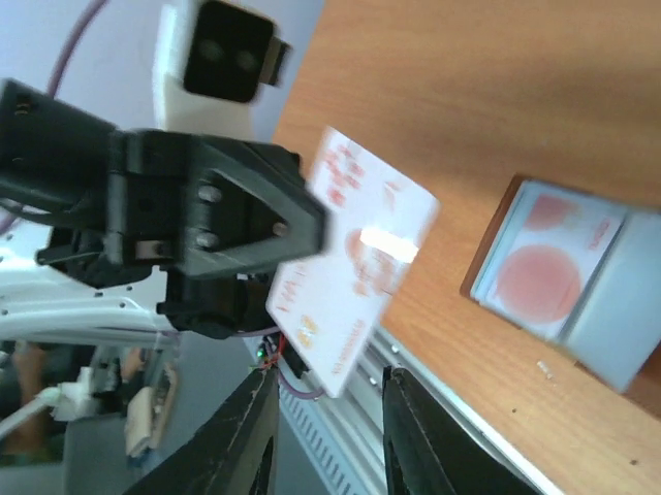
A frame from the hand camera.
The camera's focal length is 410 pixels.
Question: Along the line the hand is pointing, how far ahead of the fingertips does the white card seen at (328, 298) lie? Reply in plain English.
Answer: Roughly 5.4 cm ahead of the tips.

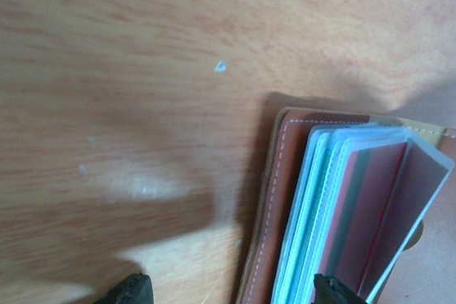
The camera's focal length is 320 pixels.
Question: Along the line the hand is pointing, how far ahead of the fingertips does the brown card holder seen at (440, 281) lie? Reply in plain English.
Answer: Roughly 5.0 cm ahead of the tips.

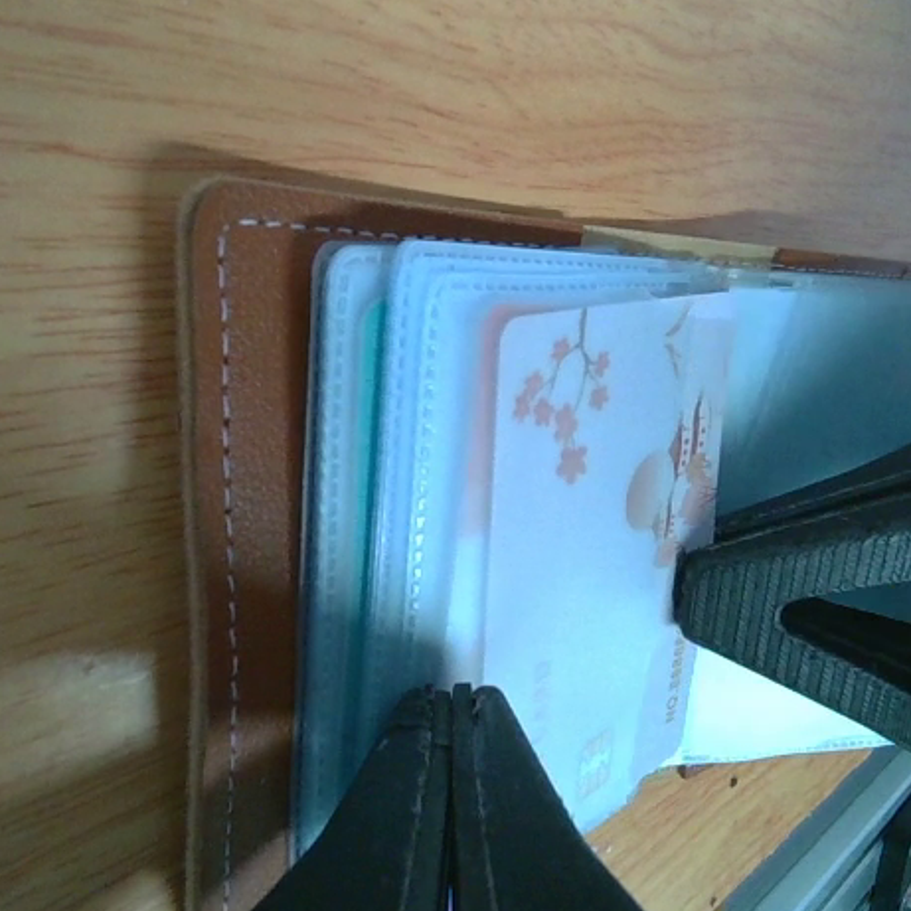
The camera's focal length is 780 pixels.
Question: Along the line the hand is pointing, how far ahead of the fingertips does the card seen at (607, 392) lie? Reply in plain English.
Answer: Roughly 2.6 cm ahead of the tips.

